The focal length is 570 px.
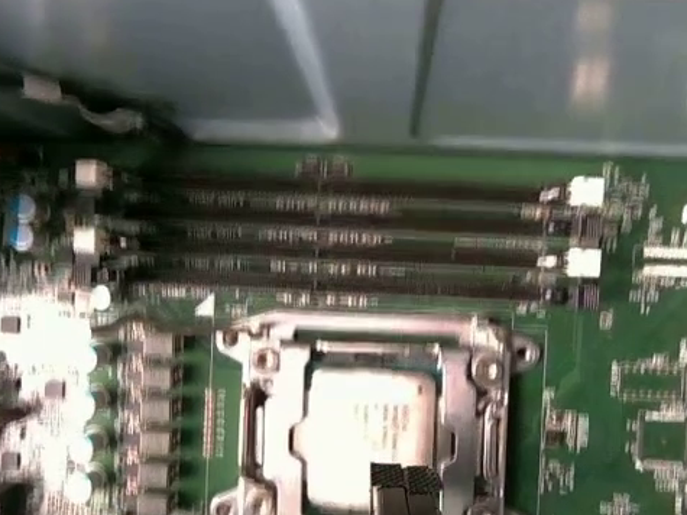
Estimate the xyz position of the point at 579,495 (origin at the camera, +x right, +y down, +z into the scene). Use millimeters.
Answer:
(75, 76, 176)

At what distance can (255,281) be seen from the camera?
186 mm

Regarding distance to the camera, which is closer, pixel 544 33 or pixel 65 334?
pixel 544 33

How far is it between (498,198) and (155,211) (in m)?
0.110

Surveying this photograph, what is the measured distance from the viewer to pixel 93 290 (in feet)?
0.614

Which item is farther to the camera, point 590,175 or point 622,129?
point 590,175

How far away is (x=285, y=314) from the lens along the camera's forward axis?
18.5 cm

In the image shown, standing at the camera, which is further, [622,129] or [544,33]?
[622,129]

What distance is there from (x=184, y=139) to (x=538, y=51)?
0.403 ft

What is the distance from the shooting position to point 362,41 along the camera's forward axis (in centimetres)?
10.4

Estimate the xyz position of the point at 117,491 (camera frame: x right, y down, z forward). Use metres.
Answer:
(-0.074, 0.077, 0.189)

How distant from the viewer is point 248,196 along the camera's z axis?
187mm

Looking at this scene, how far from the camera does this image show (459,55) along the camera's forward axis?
10.9 centimetres

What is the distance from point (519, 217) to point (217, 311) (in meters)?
0.101

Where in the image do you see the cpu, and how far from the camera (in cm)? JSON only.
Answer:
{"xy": [372, 426], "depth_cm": 17.5}

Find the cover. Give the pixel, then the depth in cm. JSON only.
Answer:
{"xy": [356, 333], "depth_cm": 18.2}

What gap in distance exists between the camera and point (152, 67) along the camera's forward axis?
0.451 feet

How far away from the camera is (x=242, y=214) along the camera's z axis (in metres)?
0.187

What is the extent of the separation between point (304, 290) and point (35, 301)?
0.297 feet
